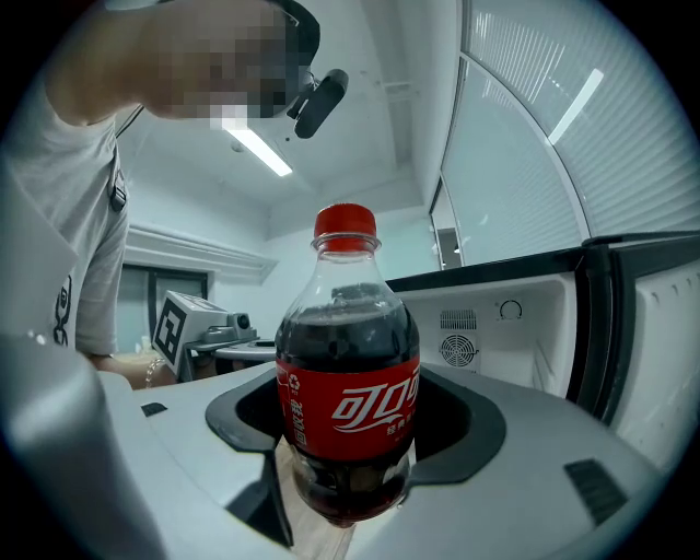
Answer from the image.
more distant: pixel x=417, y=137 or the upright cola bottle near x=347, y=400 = pixel x=417, y=137
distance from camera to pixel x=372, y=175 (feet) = 8.7
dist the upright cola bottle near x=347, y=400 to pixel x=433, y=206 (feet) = 8.5
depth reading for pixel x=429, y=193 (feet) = 6.4
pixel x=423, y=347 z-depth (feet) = 1.3
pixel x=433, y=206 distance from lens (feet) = 6.8
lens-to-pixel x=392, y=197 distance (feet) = 8.2
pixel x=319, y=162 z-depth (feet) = 7.8
